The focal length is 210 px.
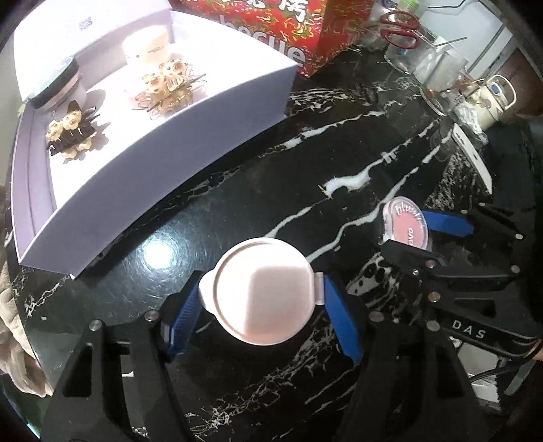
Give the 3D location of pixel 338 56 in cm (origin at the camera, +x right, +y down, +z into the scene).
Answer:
(11.2, -24.6, 23.4)

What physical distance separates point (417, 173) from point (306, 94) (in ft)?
0.481

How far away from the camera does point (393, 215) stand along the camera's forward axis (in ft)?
0.479

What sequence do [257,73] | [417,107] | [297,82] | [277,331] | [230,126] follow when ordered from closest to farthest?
[277,331], [230,126], [257,73], [297,82], [417,107]

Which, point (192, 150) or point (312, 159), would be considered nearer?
point (192, 150)

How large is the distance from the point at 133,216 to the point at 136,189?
0.025 m

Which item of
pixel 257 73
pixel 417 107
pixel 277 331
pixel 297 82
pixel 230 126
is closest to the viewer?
pixel 277 331

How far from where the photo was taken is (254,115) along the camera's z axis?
0.448 ft

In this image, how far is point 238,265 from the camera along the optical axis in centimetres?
11.0

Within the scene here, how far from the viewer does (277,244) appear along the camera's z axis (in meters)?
0.115

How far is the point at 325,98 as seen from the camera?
0.190 meters

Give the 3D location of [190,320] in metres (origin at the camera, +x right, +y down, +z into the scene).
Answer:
(-0.035, 0.048, 0.086)

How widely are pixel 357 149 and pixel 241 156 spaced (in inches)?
4.19

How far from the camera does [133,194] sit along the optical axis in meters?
0.107

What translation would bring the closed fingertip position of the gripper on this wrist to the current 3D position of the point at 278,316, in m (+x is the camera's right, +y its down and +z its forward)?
(0.007, 0.018, -0.027)

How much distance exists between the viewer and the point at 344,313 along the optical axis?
7.8 cm

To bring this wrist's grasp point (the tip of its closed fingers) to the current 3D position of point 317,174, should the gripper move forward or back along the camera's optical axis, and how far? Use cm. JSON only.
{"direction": "forward", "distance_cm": 2.6}

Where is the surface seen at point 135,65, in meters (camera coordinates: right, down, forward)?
(-0.142, -0.167, 0.148)

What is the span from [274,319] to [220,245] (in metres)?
0.057

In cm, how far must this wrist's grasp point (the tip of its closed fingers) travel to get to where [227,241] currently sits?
3.1

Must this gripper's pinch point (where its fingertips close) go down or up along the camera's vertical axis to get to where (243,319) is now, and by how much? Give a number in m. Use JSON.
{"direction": "down", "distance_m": 0.019}

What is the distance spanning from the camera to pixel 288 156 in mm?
158

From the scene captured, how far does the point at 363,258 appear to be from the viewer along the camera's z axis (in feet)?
0.465

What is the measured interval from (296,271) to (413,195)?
5.95 inches

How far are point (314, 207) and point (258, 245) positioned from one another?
0.185 ft

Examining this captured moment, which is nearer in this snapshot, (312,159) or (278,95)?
(278,95)

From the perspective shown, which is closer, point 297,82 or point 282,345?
point 282,345
